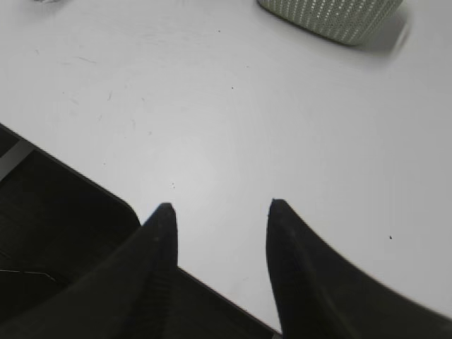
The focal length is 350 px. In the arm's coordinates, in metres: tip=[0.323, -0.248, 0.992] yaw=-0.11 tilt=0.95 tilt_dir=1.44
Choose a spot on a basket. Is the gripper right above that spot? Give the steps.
Basket: pixel (346, 21)
Going straight down, the gripper lands at: (211, 306)
Error right in the image ≈ 0.165 m
Error up in the image ≈ 0.325 m
Image right, in the arm's axes = (cos(yaw), sin(yaw)) = (cos(-0.11), sin(-0.11)) = (0.994, -0.110)
Image up, in the arm's axes = (-sin(yaw), cos(yaw)) = (0.110, 0.994)
Move = error right × image right + error up × image up = 0.165 × (0.994, -0.110) + 0.325 × (0.110, 0.994) = (0.200, 0.305) m
New position = tip + move = (0.323, -0.248) + (0.200, 0.305) = (0.523, 0.057) m
Length of the move = √(0.200² + 0.305²) = 0.365 m
Lined up (within 0.02 m)? 0.365 ≥ 0.02, so no
